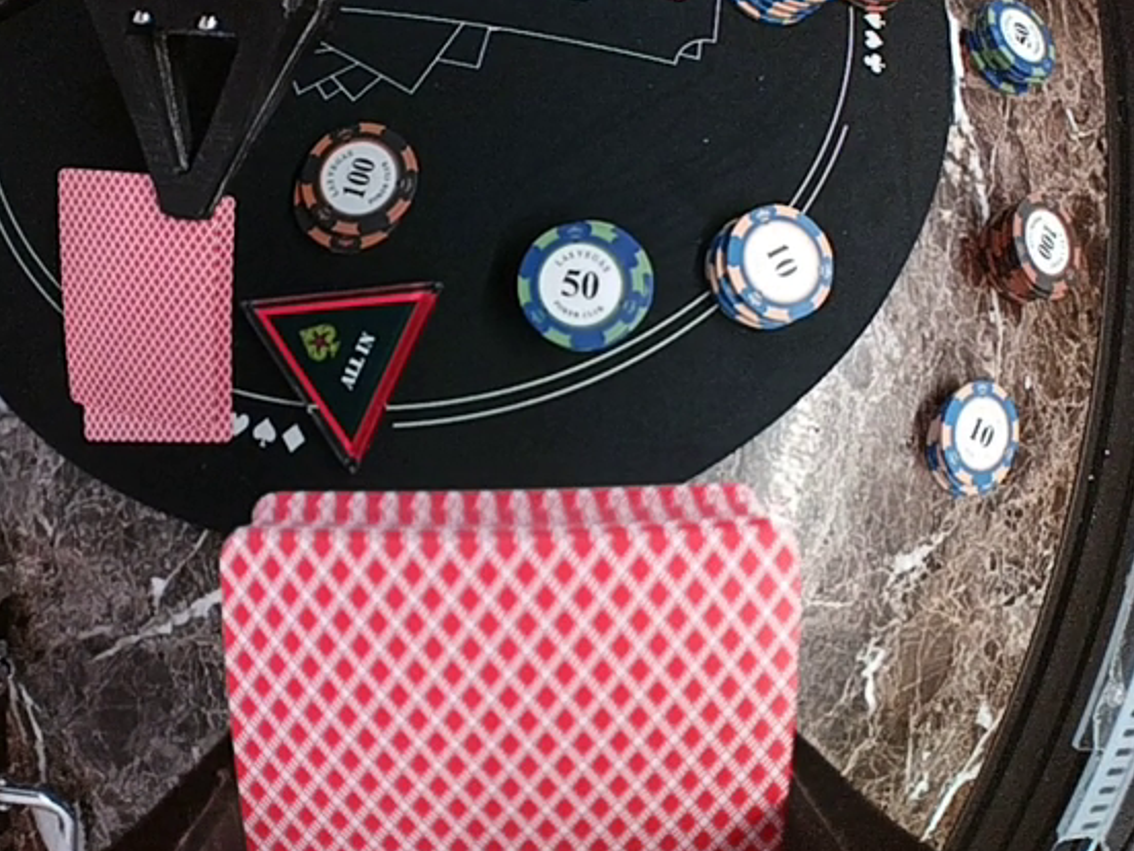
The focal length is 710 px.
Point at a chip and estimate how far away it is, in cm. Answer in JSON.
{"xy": [584, 274], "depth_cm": 21.8}
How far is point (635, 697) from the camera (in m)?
0.067
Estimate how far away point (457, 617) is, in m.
0.069
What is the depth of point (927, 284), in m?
0.236
